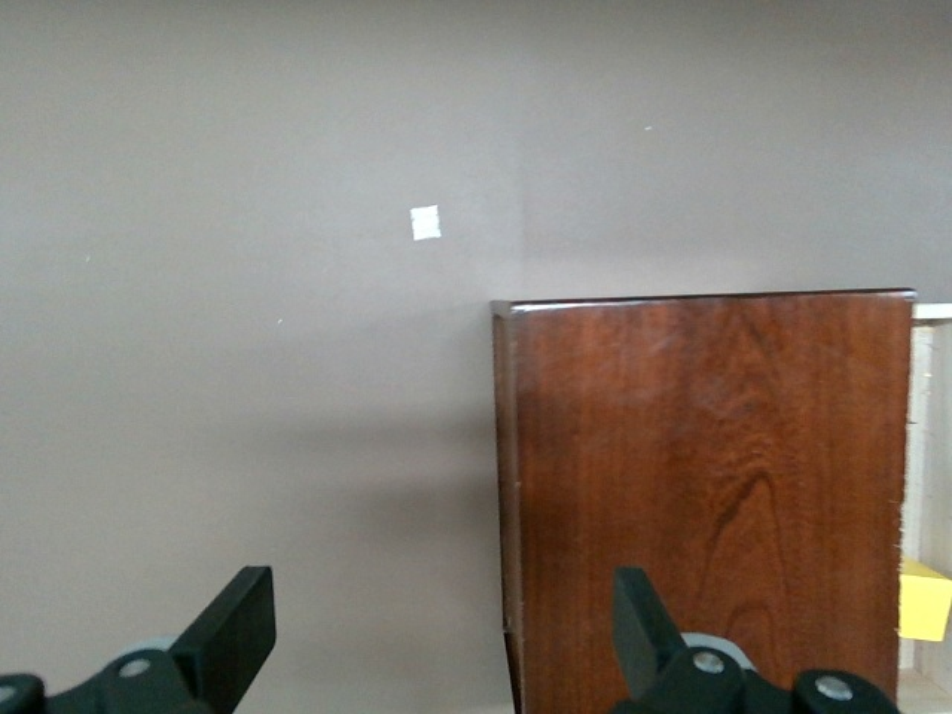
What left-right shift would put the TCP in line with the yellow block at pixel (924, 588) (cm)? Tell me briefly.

That's 33.7cm to the right.

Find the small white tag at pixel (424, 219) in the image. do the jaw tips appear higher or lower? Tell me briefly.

The jaw tips are lower in the image.

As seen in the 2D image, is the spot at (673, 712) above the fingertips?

Nope.

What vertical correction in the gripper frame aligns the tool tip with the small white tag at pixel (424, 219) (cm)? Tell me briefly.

Move 16.4cm up.

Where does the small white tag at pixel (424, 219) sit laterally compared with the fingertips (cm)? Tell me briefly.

Probably 4.3cm to the left.

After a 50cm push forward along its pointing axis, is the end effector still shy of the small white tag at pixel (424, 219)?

Nope

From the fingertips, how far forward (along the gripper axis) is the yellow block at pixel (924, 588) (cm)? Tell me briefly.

24.8cm more.

